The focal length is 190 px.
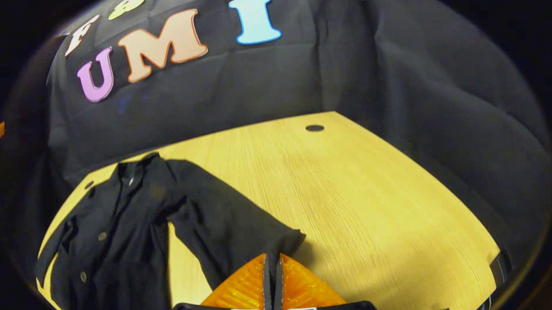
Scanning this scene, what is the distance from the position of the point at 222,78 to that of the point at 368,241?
28.47 inches

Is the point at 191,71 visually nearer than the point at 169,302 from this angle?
No

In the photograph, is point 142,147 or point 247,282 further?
point 142,147

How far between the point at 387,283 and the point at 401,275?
0.022 m

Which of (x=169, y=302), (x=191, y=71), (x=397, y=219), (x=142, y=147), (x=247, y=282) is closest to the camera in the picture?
(x=247, y=282)

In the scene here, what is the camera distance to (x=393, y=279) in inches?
5.34

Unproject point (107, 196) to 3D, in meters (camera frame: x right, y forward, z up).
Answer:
(-0.446, 0.353, -0.092)

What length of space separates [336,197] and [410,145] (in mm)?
619

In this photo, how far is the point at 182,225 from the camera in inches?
9.74

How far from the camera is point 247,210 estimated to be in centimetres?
26.4

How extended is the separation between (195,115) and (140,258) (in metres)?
0.648

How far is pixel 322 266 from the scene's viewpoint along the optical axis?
16.9 centimetres

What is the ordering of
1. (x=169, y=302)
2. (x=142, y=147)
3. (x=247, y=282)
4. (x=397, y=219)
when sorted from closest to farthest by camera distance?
(x=247, y=282), (x=169, y=302), (x=397, y=219), (x=142, y=147)

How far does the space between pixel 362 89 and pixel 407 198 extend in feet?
2.043

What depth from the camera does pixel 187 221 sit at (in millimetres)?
257

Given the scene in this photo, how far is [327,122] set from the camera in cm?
58.1

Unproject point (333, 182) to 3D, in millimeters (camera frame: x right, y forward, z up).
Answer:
(94, 302, -48)

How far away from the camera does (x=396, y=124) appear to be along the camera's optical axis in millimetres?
704

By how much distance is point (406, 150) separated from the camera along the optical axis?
0.689 metres

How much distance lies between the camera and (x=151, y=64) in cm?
59.0

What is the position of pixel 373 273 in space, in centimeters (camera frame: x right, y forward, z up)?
(10.8, 14.8, -13.5)

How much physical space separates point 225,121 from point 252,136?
260mm

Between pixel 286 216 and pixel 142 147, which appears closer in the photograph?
pixel 286 216
